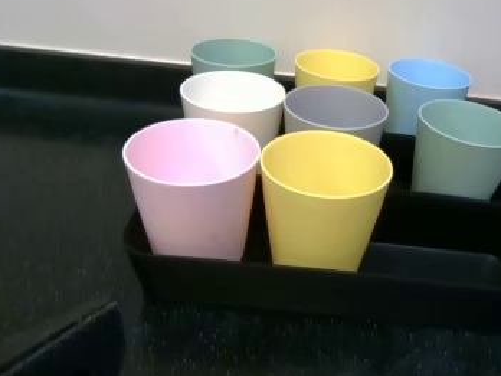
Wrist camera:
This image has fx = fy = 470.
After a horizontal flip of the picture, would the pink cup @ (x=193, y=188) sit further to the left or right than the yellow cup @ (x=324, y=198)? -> right
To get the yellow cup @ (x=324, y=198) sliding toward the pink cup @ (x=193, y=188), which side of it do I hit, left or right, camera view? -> right
